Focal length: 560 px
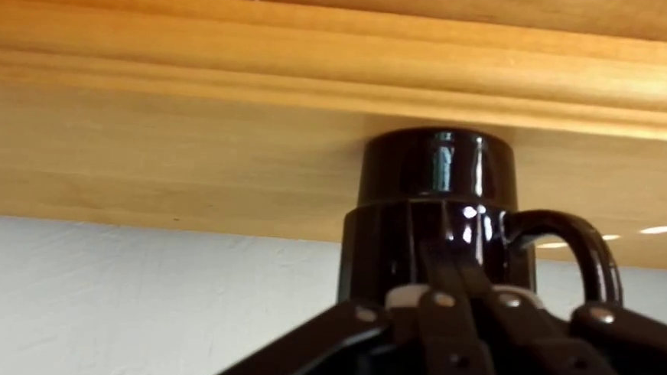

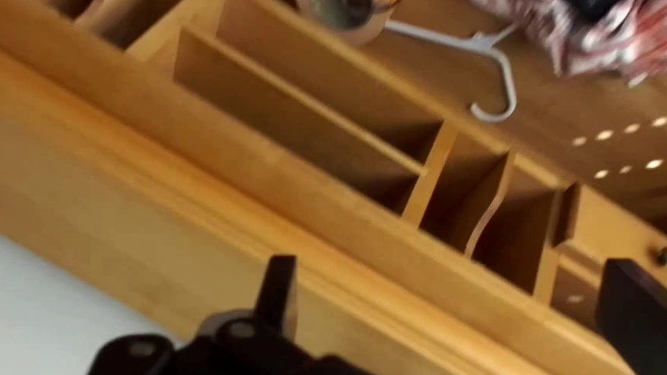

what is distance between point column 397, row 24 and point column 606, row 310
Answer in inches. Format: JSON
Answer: {"estimate_in": 22.8}
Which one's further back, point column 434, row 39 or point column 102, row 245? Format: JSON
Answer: {"estimate": "point column 434, row 39"}
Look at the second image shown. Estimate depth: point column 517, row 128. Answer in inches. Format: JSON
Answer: {"estimate_in": 28.9}
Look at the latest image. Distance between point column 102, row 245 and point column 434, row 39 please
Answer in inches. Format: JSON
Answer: {"estimate_in": 17.3}
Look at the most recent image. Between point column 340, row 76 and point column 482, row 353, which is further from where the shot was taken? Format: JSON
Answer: {"estimate": "point column 340, row 76"}
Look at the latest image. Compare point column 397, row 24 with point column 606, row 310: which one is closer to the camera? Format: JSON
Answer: {"estimate": "point column 606, row 310"}
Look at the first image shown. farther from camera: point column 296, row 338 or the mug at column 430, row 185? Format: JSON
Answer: {"estimate": "mug at column 430, row 185"}
